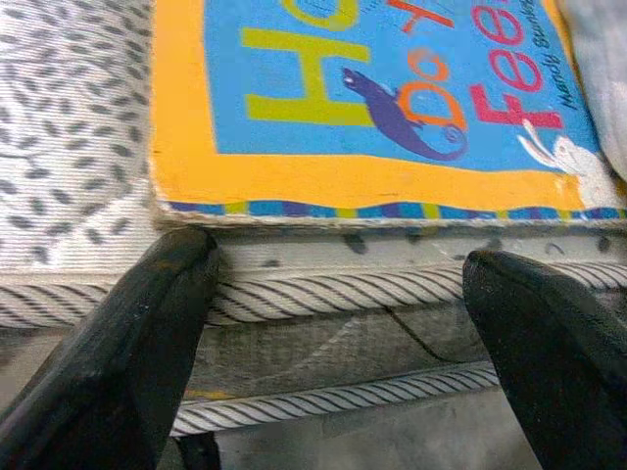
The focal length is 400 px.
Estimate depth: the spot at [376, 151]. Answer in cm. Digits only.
11.4
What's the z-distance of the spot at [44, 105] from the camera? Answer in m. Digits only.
0.107
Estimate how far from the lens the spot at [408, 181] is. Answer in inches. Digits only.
4.5
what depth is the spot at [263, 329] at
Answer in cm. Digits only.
10.8
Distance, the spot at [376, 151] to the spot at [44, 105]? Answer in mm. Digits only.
91
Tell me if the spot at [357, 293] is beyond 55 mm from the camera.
yes
